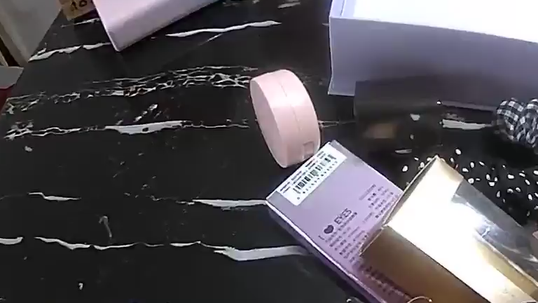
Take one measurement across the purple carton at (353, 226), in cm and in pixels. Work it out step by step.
Actual size ≈ 5.3 cm
Opposite edges: (323, 262), (392, 183)
Apparent size = √((392 - 323)² + (262 - 183)²) = 105 px
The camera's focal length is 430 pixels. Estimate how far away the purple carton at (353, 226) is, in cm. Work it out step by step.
Distance from the camera = focal length × actual size / apparent size = 430 × 5.3 / 105 = 21.7 cm
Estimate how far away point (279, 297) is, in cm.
20.2
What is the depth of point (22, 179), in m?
0.25
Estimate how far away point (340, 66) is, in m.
0.25
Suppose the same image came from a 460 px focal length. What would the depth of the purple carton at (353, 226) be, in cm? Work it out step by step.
Distance from the camera = focal length × actual size / apparent size = 460 × 5.3 / 105 = 23.2 cm
